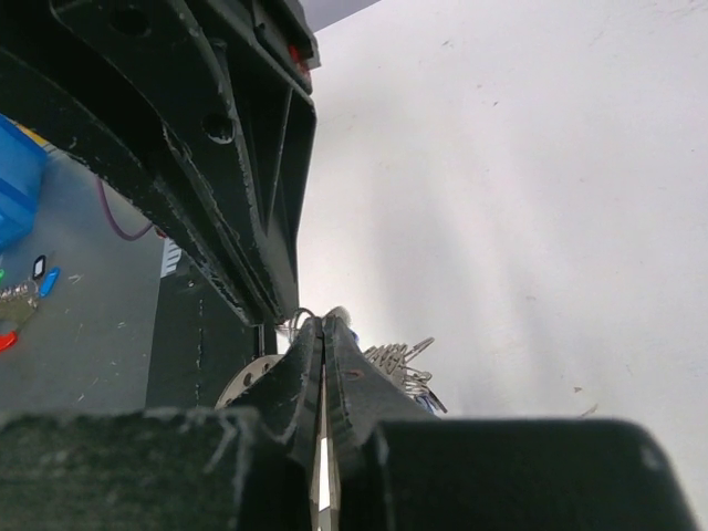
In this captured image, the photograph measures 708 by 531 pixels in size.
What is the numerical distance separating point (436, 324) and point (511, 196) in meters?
0.140

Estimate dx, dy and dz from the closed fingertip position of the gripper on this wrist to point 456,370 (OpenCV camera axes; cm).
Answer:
(8.9, 6.3, 23.1)

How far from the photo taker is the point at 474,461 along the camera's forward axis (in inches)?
1.24

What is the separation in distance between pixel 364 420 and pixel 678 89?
0.498 metres

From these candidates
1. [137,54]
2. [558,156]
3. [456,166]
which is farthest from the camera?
[456,166]

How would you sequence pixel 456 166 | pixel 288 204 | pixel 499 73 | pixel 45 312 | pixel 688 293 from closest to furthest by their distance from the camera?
1. pixel 288 204
2. pixel 688 293
3. pixel 456 166
4. pixel 499 73
5. pixel 45 312

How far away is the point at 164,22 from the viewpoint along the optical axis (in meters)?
0.094

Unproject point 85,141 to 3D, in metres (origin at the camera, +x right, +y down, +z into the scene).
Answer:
(-0.069, -0.032, 0.118)

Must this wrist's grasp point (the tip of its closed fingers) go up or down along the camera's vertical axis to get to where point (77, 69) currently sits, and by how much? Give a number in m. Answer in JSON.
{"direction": "up", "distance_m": 0.065}

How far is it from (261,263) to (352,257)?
1.046ft

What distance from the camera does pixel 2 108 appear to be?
0.106 m

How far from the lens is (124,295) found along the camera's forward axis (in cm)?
57.2

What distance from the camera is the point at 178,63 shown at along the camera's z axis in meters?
0.103

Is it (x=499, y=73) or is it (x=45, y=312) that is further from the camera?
(x=45, y=312)

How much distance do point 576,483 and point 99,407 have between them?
0.566 metres

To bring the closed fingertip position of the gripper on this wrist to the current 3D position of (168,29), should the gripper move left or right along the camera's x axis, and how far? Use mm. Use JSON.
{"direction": "left", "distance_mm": 29}

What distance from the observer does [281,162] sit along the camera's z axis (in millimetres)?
174

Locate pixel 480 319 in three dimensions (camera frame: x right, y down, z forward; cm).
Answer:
(10.2, 4.4, 39.4)

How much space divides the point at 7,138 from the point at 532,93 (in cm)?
80.2

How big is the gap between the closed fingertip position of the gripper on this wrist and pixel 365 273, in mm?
309

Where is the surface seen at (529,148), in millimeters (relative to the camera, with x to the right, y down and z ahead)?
(166, -111, 462)

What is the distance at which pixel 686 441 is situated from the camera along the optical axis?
306 mm

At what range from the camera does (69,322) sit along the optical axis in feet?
1.923

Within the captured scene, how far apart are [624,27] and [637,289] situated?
298 millimetres

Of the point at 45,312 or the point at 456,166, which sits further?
the point at 45,312

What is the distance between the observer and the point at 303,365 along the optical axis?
10.1 cm
